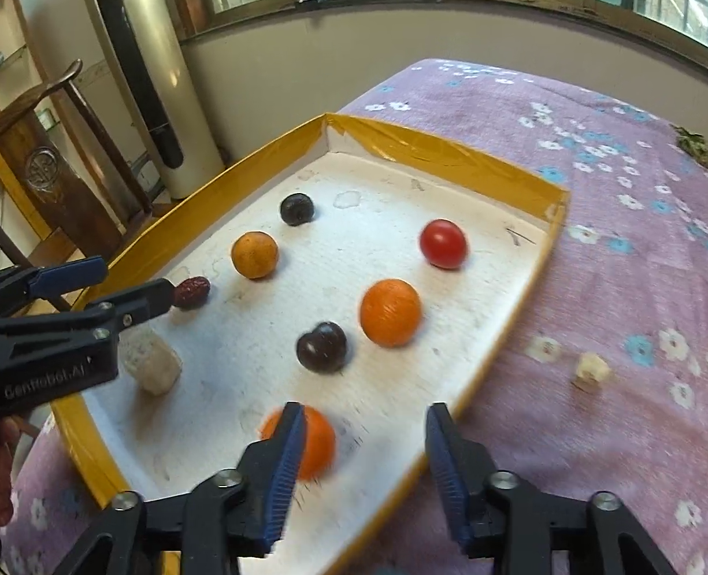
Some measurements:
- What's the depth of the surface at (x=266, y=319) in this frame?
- 21.4 centimeters
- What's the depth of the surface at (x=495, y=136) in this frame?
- 33.9 centimeters
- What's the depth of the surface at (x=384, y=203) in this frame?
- 27.2 centimeters
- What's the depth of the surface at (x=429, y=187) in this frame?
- 27.8 centimeters
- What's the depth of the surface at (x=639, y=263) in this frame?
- 20.5 centimeters
